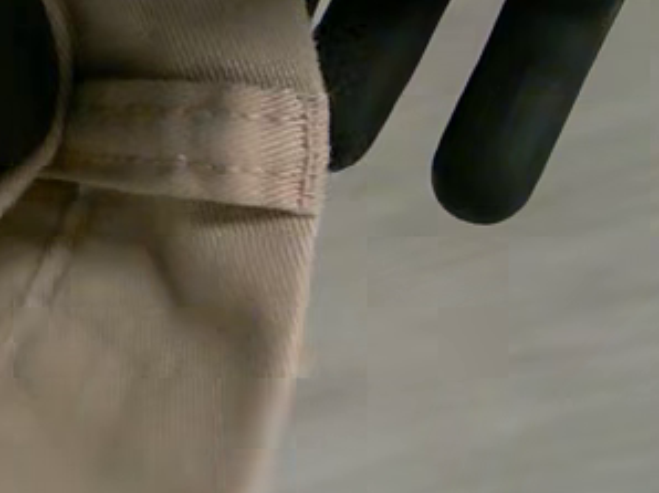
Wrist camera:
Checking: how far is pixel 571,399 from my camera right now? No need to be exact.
Maybe 0.50 meters.

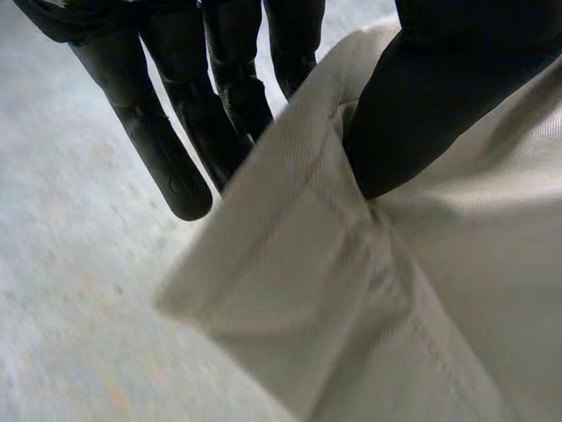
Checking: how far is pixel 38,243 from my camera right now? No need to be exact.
Maybe 0.65 meters.

